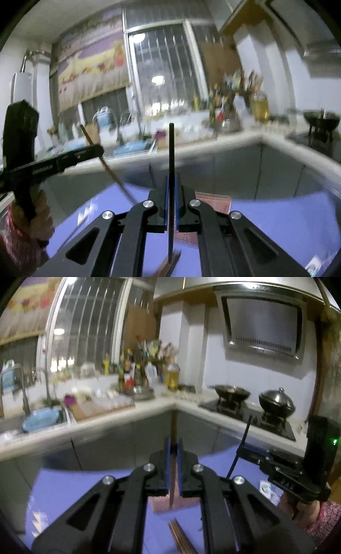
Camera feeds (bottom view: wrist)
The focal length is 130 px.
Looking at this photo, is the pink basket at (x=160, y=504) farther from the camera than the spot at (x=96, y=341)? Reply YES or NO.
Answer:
NO
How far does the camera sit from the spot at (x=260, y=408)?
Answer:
It's 101.1 centimeters away.
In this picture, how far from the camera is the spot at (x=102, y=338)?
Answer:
About 105.7 centimeters from the camera.
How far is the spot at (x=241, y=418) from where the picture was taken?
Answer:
It's 80.3 centimeters away.
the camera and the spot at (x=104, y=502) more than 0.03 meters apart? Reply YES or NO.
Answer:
YES
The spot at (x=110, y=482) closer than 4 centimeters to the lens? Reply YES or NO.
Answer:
NO
